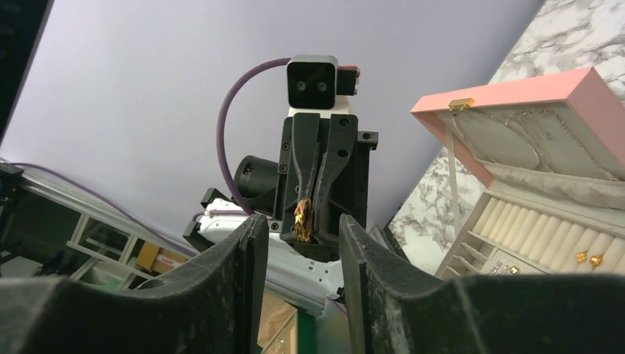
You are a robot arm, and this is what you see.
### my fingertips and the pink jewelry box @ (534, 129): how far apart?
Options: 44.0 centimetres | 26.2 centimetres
26.2 centimetres

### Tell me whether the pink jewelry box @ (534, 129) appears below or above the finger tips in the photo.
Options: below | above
above

